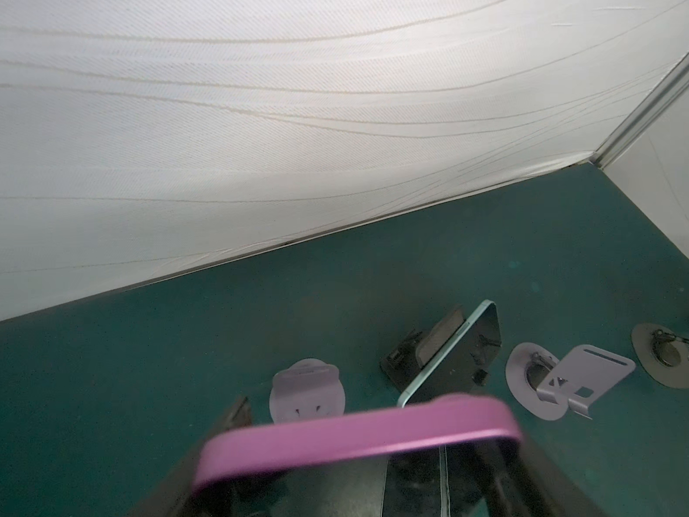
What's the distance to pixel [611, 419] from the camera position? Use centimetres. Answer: 35.6 cm
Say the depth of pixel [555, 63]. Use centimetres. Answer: 34.2 cm
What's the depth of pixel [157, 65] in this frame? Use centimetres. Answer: 21.6 cm
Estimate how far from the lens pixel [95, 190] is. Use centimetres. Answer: 28.5 cm
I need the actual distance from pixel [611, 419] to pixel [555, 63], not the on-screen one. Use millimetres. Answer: 419 mm
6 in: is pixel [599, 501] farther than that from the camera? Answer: yes
